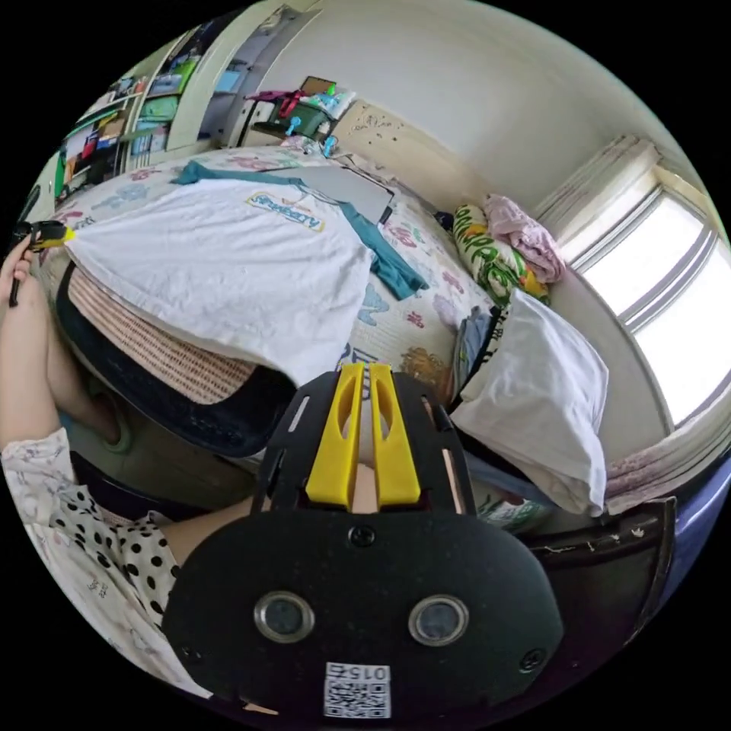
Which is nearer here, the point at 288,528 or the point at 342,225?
the point at 288,528

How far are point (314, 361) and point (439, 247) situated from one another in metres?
1.66

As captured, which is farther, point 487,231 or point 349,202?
point 487,231

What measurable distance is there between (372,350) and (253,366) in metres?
0.31

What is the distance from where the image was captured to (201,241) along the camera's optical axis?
42.3cm

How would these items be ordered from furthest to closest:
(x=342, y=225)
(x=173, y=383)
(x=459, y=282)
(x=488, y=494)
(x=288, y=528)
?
(x=459, y=282), (x=342, y=225), (x=488, y=494), (x=173, y=383), (x=288, y=528)

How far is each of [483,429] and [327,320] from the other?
44.3 cm

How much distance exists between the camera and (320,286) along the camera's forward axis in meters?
0.56

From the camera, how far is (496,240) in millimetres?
1481

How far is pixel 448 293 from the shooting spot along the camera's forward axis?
106.7cm

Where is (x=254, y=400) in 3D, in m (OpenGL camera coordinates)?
(-0.203, -0.054, -0.374)

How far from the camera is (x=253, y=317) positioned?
1.378 ft

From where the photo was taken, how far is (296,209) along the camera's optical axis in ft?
2.30

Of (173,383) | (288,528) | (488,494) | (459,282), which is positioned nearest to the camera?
(288,528)

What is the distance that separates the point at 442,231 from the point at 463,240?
395 millimetres

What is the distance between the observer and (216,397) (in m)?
0.34

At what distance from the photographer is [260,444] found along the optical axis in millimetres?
358

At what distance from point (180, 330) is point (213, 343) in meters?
0.08

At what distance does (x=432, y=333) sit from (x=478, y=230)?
1.77 meters

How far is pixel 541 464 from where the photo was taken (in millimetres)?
319

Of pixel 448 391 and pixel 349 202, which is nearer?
pixel 448 391

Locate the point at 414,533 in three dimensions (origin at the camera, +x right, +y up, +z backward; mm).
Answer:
(14, -42, -45)

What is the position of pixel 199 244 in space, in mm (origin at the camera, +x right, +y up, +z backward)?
(-439, 342, -417)
